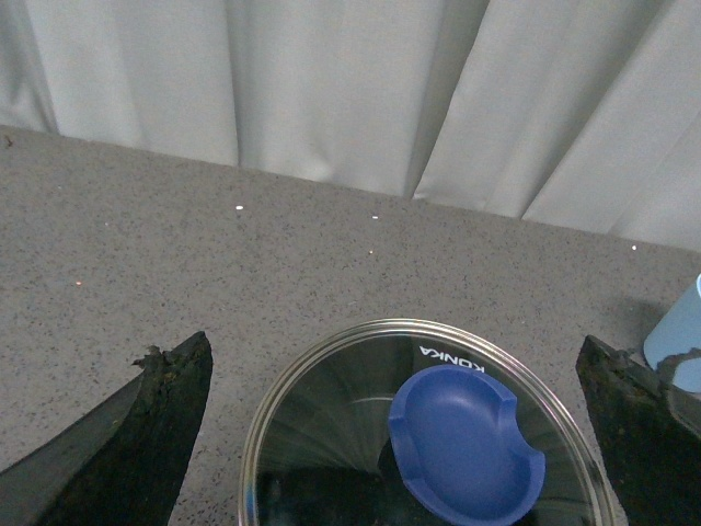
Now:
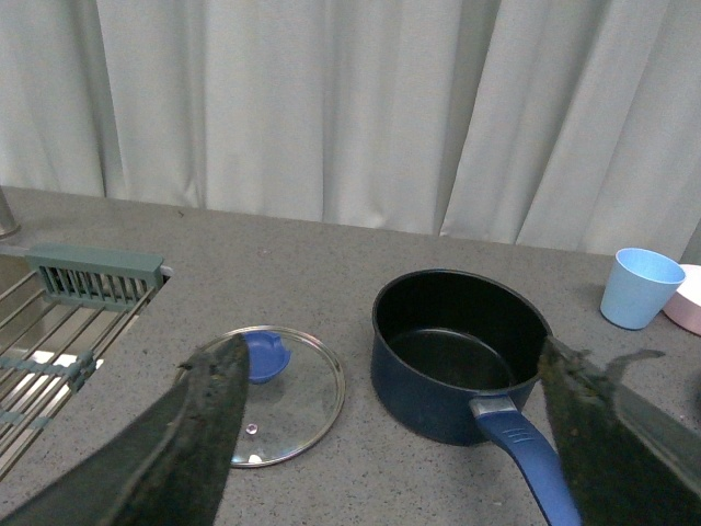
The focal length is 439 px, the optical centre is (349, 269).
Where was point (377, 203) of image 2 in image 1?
[320, 144]
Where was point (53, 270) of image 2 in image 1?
out of view
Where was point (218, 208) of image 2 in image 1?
[73, 134]
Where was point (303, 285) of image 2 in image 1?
[180, 293]
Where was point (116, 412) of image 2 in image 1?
out of view
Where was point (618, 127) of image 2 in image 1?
out of view
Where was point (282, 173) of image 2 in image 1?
[163, 86]
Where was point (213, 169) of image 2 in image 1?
[50, 68]
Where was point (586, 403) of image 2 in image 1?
on the gripper
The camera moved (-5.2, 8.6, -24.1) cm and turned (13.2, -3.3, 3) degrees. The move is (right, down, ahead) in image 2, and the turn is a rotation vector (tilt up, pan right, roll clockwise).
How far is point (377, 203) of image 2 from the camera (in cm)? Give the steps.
In image 1: (320, 144)
Lens distortion: small
Corrected for the turn = (320, 144) rotated by (-13.2, 3.3, -3) degrees = (342, 249)
Shift in y = 249 - 203 = 46 px
Pixels from centre = 249 - 269 = -20 px
Depth = (focal length · move down - pixels from centre · move ahead) / shift = (439 · 8.6 - (-20) · (-24.1)) / 46 = (3775.4 - 482) / 46 = 3293.4 / 46 = 71.6 cm
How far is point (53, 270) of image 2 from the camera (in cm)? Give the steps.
In image 1: out of view, so can't triangulate
Estimated depth ≈ 63.1 cm
